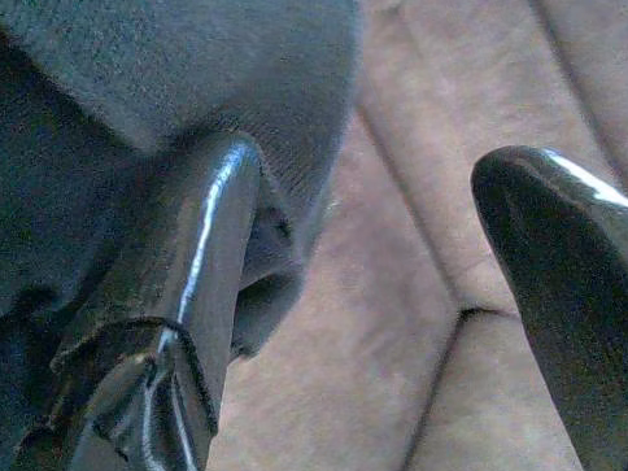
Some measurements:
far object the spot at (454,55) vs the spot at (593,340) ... The spot at (454,55).
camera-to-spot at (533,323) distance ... 8.6 centimeters.
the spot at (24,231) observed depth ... 8.9 centimeters.
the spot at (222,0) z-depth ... 9.2 centimeters.
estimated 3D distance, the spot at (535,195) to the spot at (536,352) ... 2.4 centimeters.
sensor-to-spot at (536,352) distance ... 8.5 centimeters.
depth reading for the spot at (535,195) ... 8.0 centimeters.
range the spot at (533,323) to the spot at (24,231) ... 8.6 centimeters.
